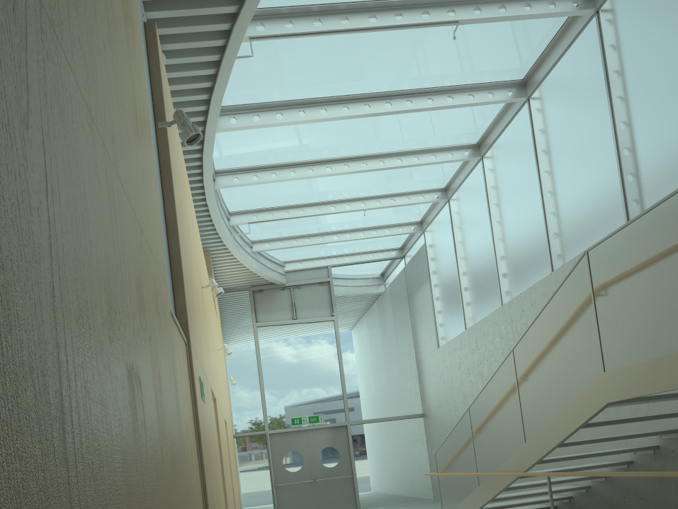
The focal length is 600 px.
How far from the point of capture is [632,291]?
4490mm

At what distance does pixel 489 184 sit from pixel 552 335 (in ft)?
18.3

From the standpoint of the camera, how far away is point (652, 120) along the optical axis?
22.4 feet

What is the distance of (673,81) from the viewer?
259 inches

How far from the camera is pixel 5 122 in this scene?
884 mm

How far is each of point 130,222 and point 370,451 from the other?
13089 mm

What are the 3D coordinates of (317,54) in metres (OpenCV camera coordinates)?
(-0.25, -2.22, 8.00)

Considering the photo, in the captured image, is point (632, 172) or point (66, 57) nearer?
point (66, 57)

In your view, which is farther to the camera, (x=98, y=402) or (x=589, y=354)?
(x=589, y=354)

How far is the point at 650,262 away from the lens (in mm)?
4324

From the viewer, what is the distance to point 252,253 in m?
13.5

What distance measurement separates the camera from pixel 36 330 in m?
0.84

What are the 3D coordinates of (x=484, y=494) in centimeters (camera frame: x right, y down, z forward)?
(182, 290, 702)

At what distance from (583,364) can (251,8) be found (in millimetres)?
4301

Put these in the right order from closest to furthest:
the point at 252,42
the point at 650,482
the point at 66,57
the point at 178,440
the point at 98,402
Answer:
1. the point at 98,402
2. the point at 66,57
3. the point at 178,440
4. the point at 650,482
5. the point at 252,42

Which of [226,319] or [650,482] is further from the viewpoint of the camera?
[226,319]

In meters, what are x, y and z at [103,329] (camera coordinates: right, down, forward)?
(-0.49, 0.15, 1.27)

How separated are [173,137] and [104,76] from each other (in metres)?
2.93

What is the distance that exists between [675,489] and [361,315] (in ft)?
32.1

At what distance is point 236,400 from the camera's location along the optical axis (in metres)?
14.0

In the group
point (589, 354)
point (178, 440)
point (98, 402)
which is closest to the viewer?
point (98, 402)

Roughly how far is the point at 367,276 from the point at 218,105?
28.1ft

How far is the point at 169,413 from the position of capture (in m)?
2.17
